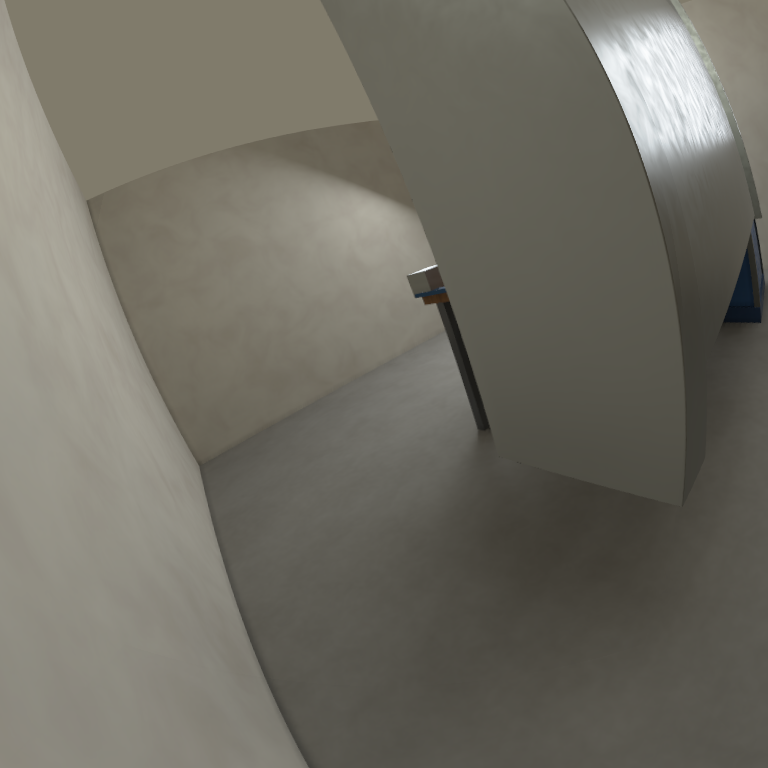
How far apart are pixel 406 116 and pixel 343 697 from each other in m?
1.407

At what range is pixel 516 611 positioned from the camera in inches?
40.49

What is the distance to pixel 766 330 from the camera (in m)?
1.682

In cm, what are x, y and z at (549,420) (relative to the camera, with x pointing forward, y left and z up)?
(42.0, -19.3, -4.3)

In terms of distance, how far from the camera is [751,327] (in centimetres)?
181.2

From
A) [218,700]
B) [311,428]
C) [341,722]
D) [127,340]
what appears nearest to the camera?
[218,700]

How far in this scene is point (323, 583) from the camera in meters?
1.482

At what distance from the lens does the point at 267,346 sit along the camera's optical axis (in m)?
3.861

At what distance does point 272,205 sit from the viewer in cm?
373.3

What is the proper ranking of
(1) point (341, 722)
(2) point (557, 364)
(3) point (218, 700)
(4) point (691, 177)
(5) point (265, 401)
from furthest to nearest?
1. (5) point (265, 401)
2. (1) point (341, 722)
3. (3) point (218, 700)
4. (4) point (691, 177)
5. (2) point (557, 364)

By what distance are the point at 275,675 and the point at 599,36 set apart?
5.525 ft

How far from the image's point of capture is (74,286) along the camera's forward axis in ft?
4.480

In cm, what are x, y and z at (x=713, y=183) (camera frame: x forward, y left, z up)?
(57.2, -76.5, 46.6)

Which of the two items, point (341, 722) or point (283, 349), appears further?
point (283, 349)

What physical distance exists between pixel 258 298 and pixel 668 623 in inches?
157.96

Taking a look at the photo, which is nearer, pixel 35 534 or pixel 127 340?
pixel 35 534

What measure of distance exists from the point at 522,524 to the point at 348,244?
3692mm

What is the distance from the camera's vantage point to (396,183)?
14.674 feet

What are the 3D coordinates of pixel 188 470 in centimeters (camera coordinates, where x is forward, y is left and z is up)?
(264.2, 150.0, -66.4)

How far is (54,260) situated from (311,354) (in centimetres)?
305.8

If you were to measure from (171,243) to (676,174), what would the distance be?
13.049 feet

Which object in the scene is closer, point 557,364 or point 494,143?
point 494,143

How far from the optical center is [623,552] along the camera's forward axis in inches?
40.79
